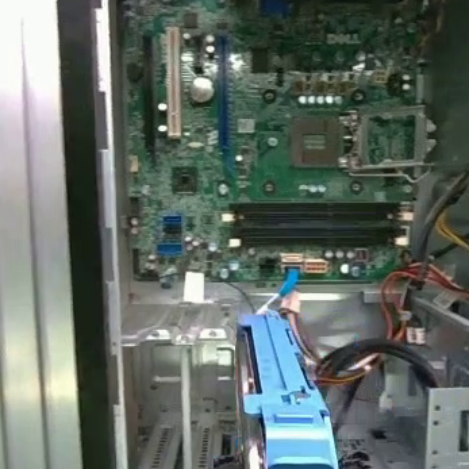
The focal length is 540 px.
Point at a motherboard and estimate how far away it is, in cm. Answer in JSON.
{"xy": [280, 127], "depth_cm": 45.8}
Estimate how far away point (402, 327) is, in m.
0.478
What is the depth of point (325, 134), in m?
0.462
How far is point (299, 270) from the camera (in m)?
0.479
